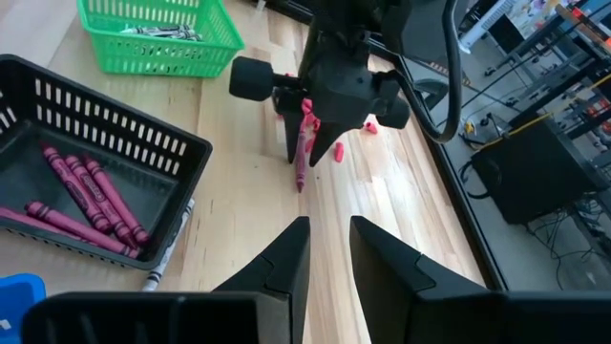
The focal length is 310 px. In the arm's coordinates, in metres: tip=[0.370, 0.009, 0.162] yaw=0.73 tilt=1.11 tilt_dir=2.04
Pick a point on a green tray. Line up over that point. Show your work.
Green tray: at (130, 53)
Spot straight below the gripper: (213, 331)
Error right in the image: about -0.135 m
Error up in the image: about 0.226 m
Image right, in the arm's axes = (cos(yaw), sin(yaw)) = (cos(0.73), sin(0.73)) = (0.745, 0.667)
Image up, in the arm's axes = (-sin(yaw), cos(yaw)) = (-0.667, 0.745)
Move = error right * image right + error up * image up = -0.135 * (0.745, 0.667) + 0.226 * (-0.667, 0.745) = (-0.251, 0.078) m
Target = tip + move = (0.370, 0.009) + (-0.251, 0.078) = (0.119, 0.087) m
Length of the move = sqrt((-0.251)^2 + 0.078^2) = 0.263 m
Lined up before the move (within 0.02 m)? 0.263 >= 0.02, so no
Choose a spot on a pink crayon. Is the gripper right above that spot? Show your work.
Pink crayon: at (92, 165)
Spot straight below the gripper: (213, 331)
Error right in the image: about -0.123 m
Error up in the image: about 0.107 m
Image right, in the arm's axes = (cos(yaw), sin(yaw)) = (cos(0.73), sin(0.73)) = (0.745, 0.667)
Image up, in the arm's axes = (-sin(yaw), cos(yaw)) = (-0.667, 0.745)
Move = error right * image right + error up * image up = -0.123 * (0.745, 0.667) + 0.107 * (-0.667, 0.745) = (-0.163, -0.002) m
Target = tip + move = (0.370, 0.009) + (-0.163, -0.002) = (0.207, 0.007) m
Length of the move = sqrt((-0.163)^2 + (-0.002)^2) = 0.163 m
Lined up (within 0.02 m)? 0.163 >= 0.02, so no
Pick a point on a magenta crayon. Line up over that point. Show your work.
Magenta crayon: at (36, 209)
Spot straight below the gripper: (213, 331)
Error right in the image: about -0.137 m
Error up in the image: about 0.060 m
Image right, in the arm's axes = (cos(yaw), sin(yaw)) = (cos(0.73), sin(0.73)) = (0.745, 0.667)
Image up, in the arm's axes = (-sin(yaw), cos(yaw)) = (-0.667, 0.745)
Move = error right * image right + error up * image up = -0.137 * (0.745, 0.667) + 0.060 * (-0.667, 0.745) = (-0.142, -0.047) m
Target = tip + move = (0.370, 0.009) + (-0.142, -0.047) = (0.228, -0.038) m
Length of the move = sqrt((-0.142)^2 + (-0.047)^2) = 0.150 m
Lined up before the move (within 0.02 m)? 0.150 >= 0.02, so no
